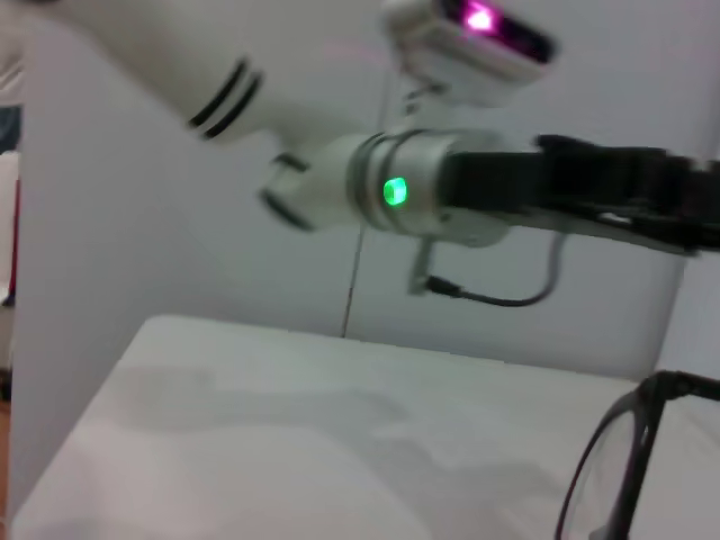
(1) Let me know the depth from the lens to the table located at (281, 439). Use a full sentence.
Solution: The estimated depth of the table located at (281, 439) from the camera is 51.9 cm.
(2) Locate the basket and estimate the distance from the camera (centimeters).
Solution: I can't find the basket in this picture.
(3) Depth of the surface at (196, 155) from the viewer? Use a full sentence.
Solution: The camera sees the surface at (196, 155) at a depth of 70.2 cm.
